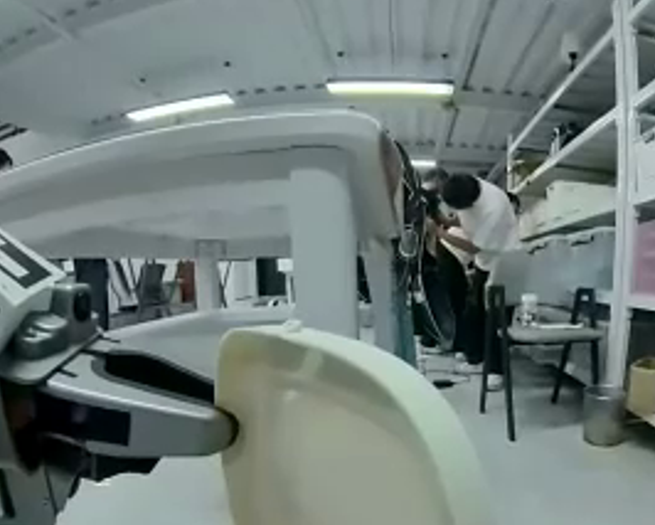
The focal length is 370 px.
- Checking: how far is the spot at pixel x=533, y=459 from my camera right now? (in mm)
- 1037 mm
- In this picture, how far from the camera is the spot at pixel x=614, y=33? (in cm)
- 129.4 cm
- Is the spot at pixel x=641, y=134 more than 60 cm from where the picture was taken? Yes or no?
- yes
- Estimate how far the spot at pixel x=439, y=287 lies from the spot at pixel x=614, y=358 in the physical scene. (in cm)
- 116.5 cm
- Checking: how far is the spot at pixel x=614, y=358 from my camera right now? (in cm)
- 117.3 cm
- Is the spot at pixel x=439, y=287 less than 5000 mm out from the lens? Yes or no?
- yes
